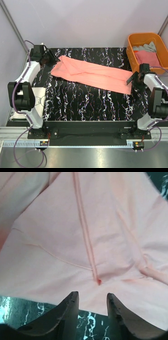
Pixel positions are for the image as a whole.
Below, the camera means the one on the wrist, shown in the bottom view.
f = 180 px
In the gripper's forward direction, the gap from the tips to the shirt at column 85, row 230 measures 11.1 centimeters.
Lining my fingers up with the shirt at column 85, row 230 takes a sideways move of 1.1 centimeters to the left.
